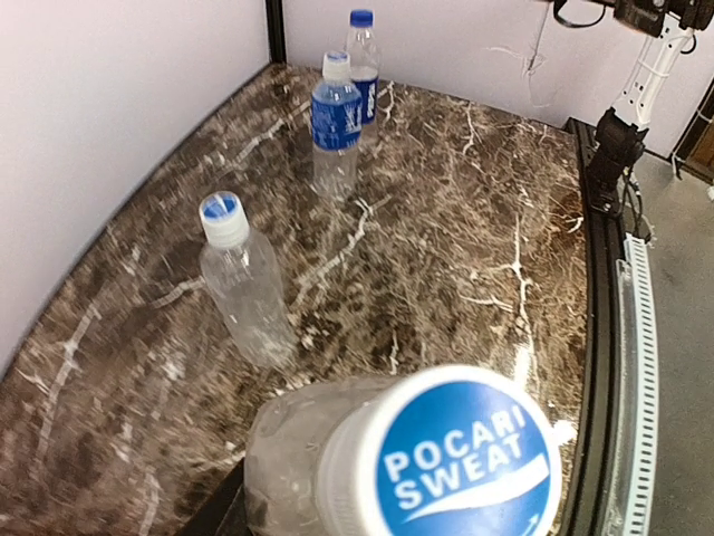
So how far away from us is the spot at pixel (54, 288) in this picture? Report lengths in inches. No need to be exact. Its depth is about 18 in.
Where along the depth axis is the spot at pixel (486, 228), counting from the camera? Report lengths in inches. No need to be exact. Looks like 21 in.
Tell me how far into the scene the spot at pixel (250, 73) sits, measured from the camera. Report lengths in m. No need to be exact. The camera is 0.80 m from the spot at pixel (250, 73).
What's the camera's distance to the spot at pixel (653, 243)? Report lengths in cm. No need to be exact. 51 cm.
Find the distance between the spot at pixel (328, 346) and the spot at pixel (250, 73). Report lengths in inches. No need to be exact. My estimate is 28 in.
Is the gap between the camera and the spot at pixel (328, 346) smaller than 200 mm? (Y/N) N
